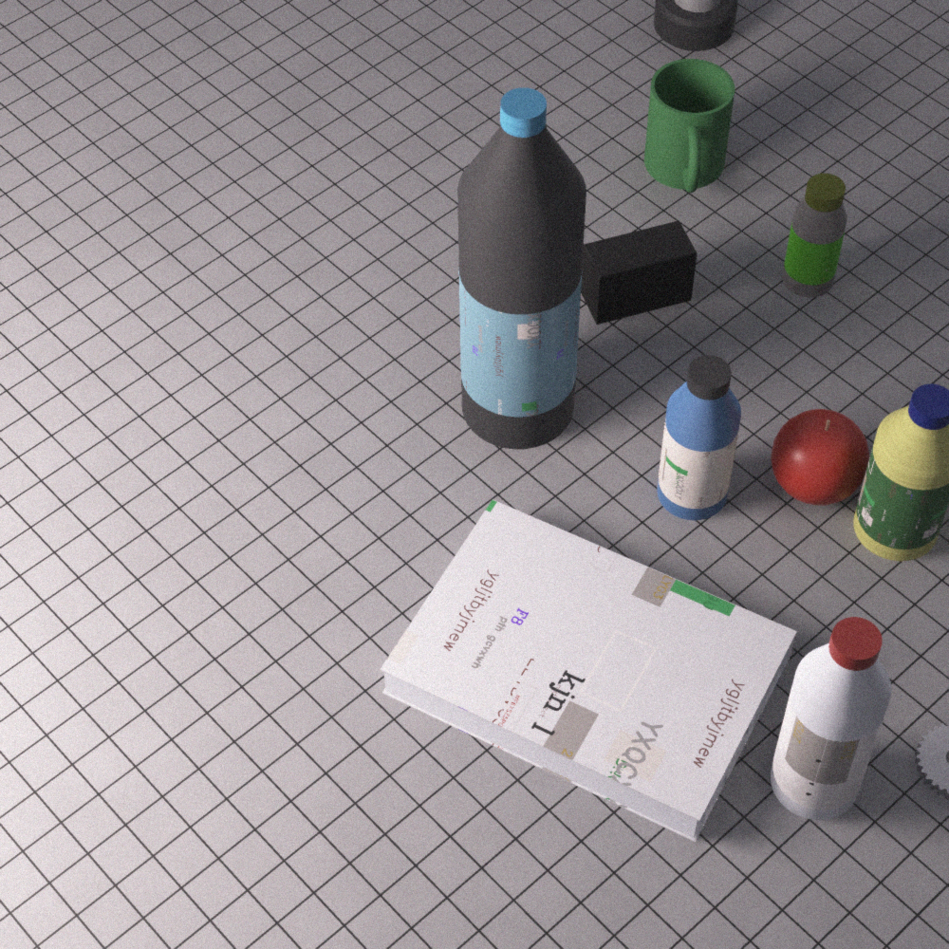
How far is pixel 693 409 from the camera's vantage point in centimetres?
130.1

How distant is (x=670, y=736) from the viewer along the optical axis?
1.24 metres

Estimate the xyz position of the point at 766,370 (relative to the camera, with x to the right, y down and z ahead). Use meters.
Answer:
(0.231, -0.082, 1.474)

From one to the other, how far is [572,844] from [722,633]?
0.18m

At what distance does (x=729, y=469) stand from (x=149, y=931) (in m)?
0.52

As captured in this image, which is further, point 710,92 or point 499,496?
point 710,92

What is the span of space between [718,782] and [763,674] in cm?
9.0

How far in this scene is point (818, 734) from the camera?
115.5 cm

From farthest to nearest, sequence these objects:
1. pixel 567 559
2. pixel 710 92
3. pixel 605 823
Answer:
pixel 710 92, pixel 567 559, pixel 605 823

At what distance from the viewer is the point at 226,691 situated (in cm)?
130.2

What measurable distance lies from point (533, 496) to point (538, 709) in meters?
0.20

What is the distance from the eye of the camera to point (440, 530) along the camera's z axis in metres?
1.38

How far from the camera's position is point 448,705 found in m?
1.27

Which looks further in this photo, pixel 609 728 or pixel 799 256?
pixel 799 256

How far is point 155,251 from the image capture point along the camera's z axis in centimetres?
155.5

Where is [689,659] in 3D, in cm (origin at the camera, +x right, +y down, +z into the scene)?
(14.8, 12.7, 127.8)

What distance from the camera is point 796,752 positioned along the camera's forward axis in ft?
3.90

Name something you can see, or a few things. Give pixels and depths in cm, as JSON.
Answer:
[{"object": "bottle", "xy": [816, 237], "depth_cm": 146.4}]
